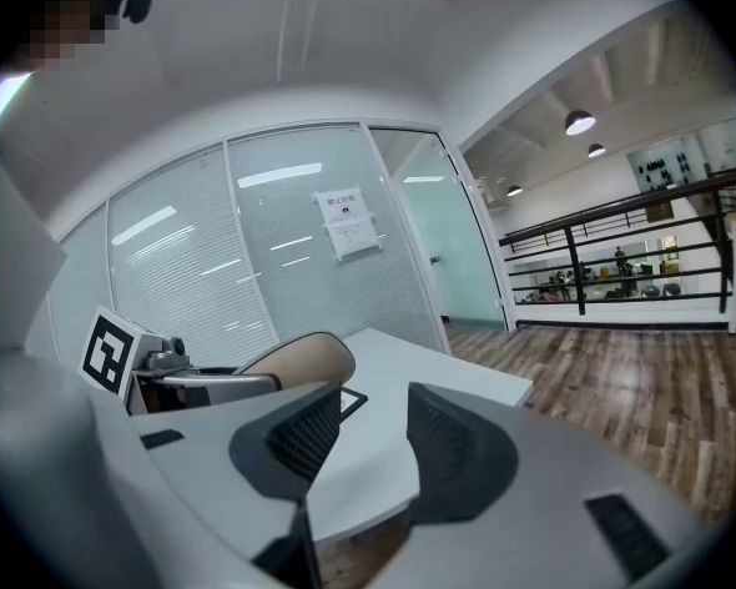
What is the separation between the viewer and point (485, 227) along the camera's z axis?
1676 millimetres

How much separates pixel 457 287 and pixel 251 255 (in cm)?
223.3

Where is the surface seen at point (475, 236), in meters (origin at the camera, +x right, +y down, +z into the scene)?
(1.139, -0.613, 1.773)

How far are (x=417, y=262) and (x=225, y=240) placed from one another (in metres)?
1.326

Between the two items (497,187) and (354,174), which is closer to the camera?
(354,174)

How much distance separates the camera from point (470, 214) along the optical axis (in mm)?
1713

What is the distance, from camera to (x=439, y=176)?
1.824 m

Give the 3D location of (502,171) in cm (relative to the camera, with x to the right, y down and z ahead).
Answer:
(343.2, -315.8, 367.4)

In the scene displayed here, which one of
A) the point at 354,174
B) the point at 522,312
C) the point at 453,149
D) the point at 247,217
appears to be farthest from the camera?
the point at 522,312

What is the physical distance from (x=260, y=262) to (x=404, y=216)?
1088mm

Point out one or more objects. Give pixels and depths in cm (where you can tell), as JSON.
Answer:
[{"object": "black railing", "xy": [644, 240]}, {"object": "paper notice", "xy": [347, 226], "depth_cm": 122.3}, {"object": "glass wall", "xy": [208, 283]}]

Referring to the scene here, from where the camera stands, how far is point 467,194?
167.9 cm

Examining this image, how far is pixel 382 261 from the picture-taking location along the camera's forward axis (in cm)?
131.4

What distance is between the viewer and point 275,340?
40.98 inches

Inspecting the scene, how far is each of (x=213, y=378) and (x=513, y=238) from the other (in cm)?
244.5

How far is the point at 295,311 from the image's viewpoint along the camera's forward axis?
3.621ft

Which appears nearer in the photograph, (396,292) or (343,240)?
(343,240)

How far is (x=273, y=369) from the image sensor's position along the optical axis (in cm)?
15.4
